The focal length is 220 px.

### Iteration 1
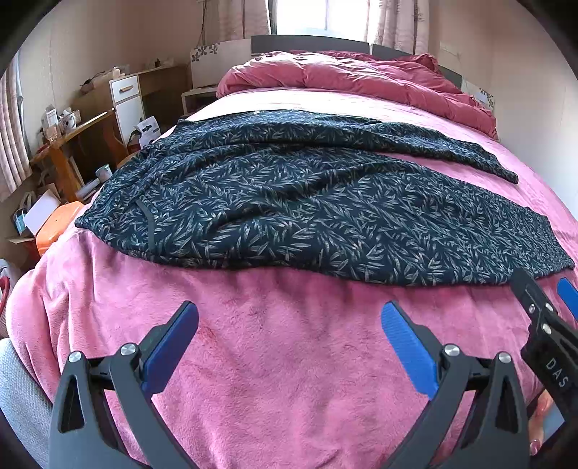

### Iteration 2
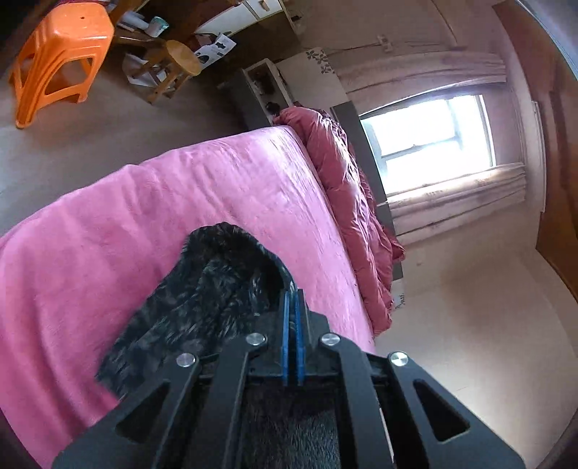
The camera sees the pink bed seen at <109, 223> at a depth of 0.126 meters.
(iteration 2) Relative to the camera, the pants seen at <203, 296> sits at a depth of 0.168 meters.
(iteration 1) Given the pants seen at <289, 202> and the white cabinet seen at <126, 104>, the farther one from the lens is the white cabinet.
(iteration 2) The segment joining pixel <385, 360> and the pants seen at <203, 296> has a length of 0.144 meters.
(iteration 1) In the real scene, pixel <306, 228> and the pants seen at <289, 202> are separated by 0.047 meters, point to point.
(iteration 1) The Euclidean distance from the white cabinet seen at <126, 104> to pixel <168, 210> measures 1.483 meters.
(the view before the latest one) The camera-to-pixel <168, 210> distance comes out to 0.191 meters.
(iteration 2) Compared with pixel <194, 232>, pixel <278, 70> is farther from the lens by 1.179 meters.
